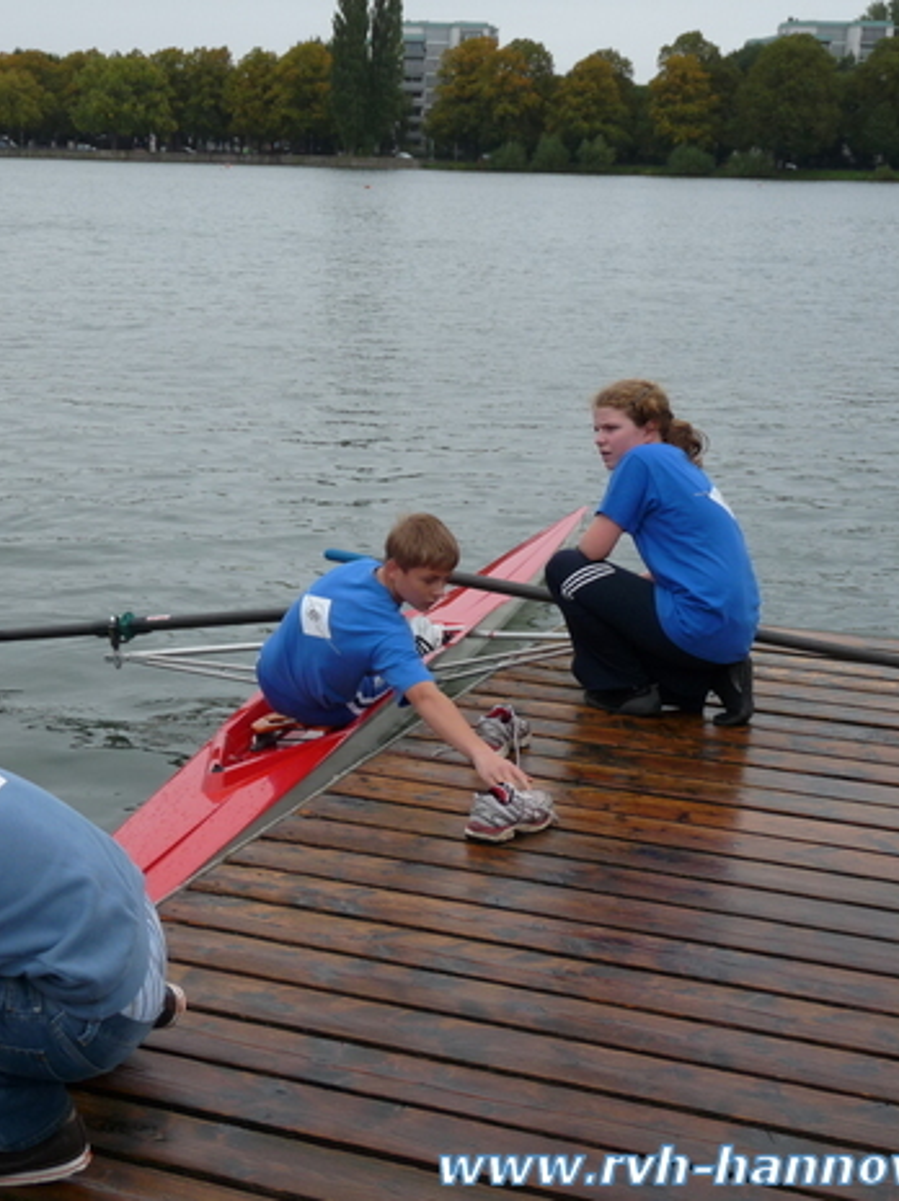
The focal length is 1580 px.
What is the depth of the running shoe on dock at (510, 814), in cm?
526.6
